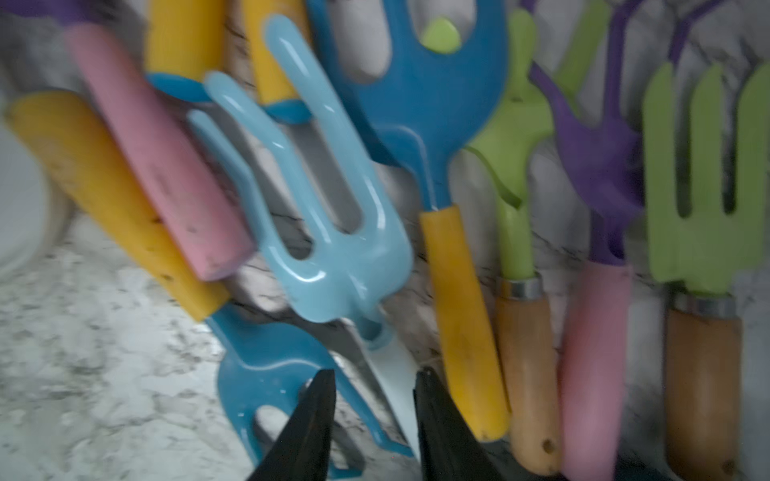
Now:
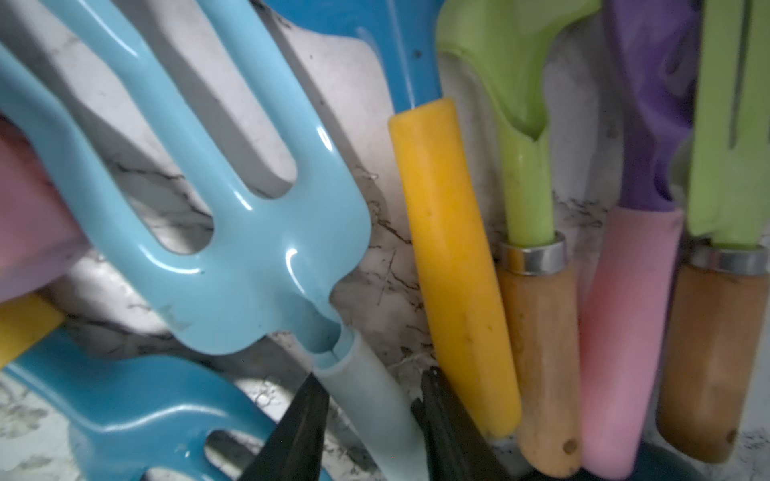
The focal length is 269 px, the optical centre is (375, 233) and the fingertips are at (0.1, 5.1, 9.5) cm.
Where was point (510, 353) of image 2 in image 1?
[497, 367]
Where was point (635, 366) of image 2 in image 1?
[606, 385]
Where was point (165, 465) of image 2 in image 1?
[272, 403]
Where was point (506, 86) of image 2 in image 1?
[502, 173]
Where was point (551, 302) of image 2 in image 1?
[529, 321]
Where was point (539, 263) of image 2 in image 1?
[521, 292]
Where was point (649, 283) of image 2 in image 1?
[608, 317]
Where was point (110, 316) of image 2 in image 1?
[250, 299]
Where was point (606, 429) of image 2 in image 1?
[584, 441]
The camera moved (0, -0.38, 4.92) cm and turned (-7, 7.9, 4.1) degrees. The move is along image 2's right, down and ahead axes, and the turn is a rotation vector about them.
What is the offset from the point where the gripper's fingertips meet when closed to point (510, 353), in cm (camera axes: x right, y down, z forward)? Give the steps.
Same point in image 1: (497, 367)
Lens distortion: small
Without the rotation = (497, 367) rotated by (7, -7.9, -4.1) degrees = (457, 316)
Shift in x = 457 − 510 = -53 px
Pixels from centre = 457 − 375 = 82 px
Depth = (focal length × move right − pixels from centre × move ahead) / shift = (269 × 0 − 82 × 4.92) / (-53) = (0 − 403.44) / (-53) = -403.44 / (-53) = 7.6 cm
Right of the camera ≈ 3.8 cm
Down from the camera ≈ 3.2 cm
Offset = (right, down, depth) − fingertips = (3.8, 3.2, 7.6) − (0.1, 5.1, 9.5) = (3.7, -1.9, -1.9) cm
Between the fingers? no
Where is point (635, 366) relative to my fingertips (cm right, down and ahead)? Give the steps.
Same point in image 1: (606, 385)
Lens distortion: small
Without the rotation = (606, 385) rotated by (7, -7.9, -4.1) degrees = (546, 319)
Shift in x = 546 − 635 = -89 px
Pixels from centre = 546 − 375 = 171 px
Depth = (focal length × move right − pixels from centre × move ahead) / shift = (269 × 0 − 171 × 4.92) / (-89) = (0 − 841.32) / (-89) = -841.32 / (-89) = 9.5 cm
Right of the camera ≈ 9.2 cm
Down from the camera ≈ 4.4 cm
Offset = (right, down, depth) − fingertips = (9.2, 4.4, 9.5) − (0.1, 5.1, 9.5) = (9.1, -0.7, 0.0) cm
Between the fingers? no
